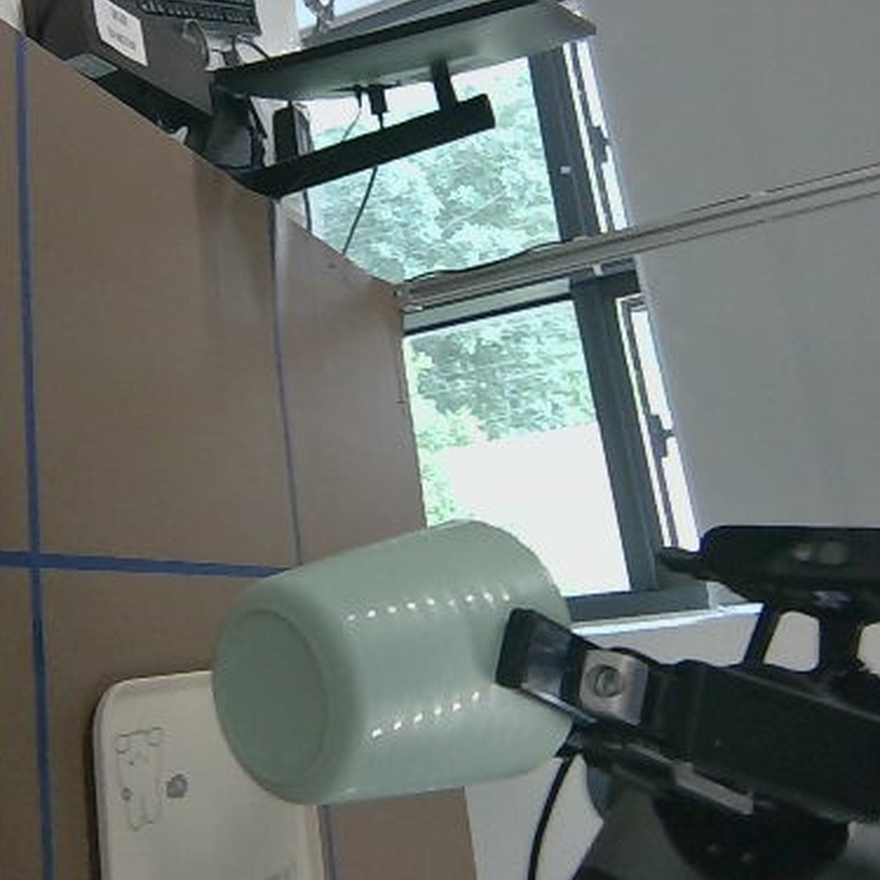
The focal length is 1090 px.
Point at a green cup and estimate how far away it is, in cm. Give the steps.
Location: (357, 693)
Opposite edges: (371, 545), (416, 792)
Size in pixels = √((416 - 371)² + (792 - 545)²) = 251 px
True size ≈ 7.2 cm
Depth = focal length × true size / size in pixels = 1090 × 7.2 / 251 = 31.3 cm
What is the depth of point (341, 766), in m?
0.301
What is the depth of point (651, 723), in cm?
31.9
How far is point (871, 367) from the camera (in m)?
2.272
